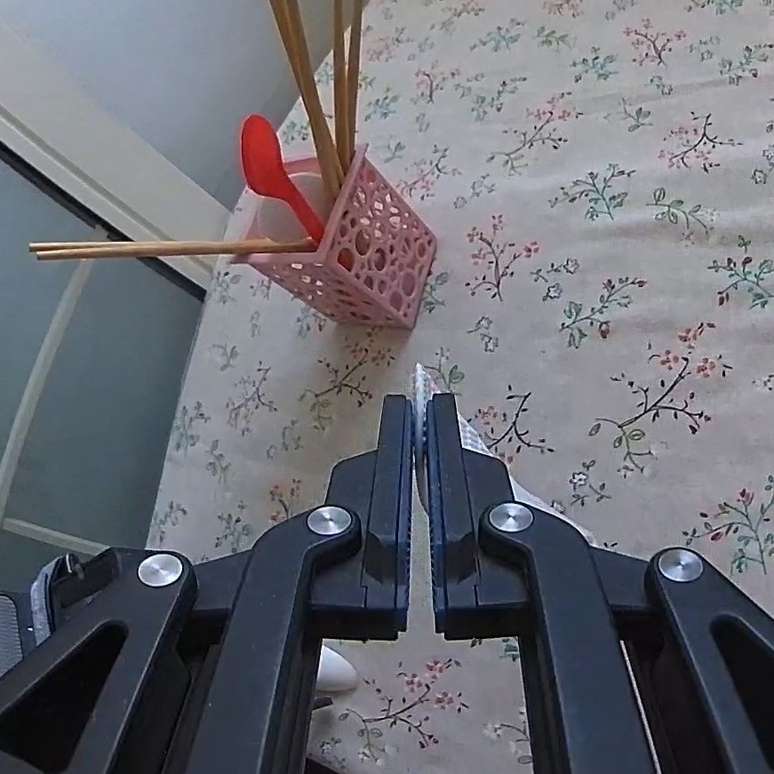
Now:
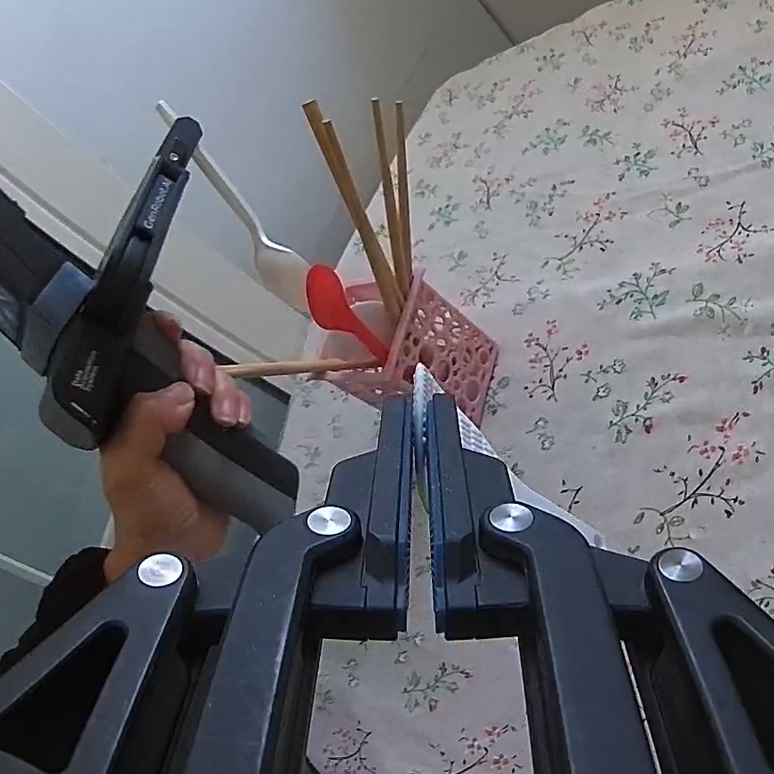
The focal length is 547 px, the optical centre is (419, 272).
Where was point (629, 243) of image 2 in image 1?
[584, 143]
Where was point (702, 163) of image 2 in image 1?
[666, 73]
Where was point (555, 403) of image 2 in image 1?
[500, 302]
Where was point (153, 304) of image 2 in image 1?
[70, 190]
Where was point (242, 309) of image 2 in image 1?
[160, 195]
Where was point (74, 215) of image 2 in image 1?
out of view
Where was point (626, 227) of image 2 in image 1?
[582, 126]
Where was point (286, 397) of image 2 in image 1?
[201, 293]
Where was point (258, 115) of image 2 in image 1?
[191, 0]
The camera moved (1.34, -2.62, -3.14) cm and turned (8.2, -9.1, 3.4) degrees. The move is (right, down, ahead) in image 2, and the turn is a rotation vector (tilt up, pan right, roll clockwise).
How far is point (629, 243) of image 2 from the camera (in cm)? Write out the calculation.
In image 1: (584, 143)
Lens distortion: too large to triangulate
Depth by eye ≈ 37.4 cm
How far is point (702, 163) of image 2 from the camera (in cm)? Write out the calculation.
In image 1: (666, 73)
Lens distortion: too large to triangulate
Depth by eye ≈ 36.6 cm
